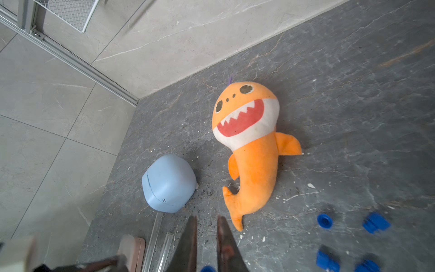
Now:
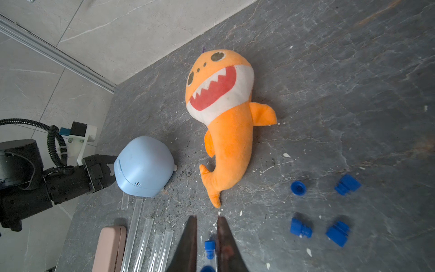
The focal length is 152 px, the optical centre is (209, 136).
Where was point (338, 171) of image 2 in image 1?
[365, 208]
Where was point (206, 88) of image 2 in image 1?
[235, 117]
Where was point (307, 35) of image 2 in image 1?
[330, 71]
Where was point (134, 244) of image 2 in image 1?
[152, 258]
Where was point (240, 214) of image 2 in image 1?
[263, 240]
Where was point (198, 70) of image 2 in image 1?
[227, 100]
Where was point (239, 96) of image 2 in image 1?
[266, 127]
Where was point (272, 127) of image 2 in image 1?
[296, 156]
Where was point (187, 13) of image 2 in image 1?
[212, 41]
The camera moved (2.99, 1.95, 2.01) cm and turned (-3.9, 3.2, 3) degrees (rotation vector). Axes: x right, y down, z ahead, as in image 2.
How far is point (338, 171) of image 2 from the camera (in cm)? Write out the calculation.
Same point in image 1: (365, 208)
Lens distortion: small, but non-square pixels can throw off triangulation
Depth by eye: about 17.8 cm
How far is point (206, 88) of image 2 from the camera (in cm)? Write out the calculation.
Same point in image 1: (235, 117)
Lens distortion: small
Corrected for the turn = (235, 117) rotated by (3.9, -3.2, -3) degrees = (225, 105)
Shift in x = 225 - 206 = 19 px
Pixels from centre = 225 - 209 = 16 px
Depth = (focal length * move right - pixels from centre * move ahead) / shift = (152 * 2.99 - 16 * 2.01) / 19 = (454.48 - 32.16) / 19 = 422.32 / 19 = 22.2 cm
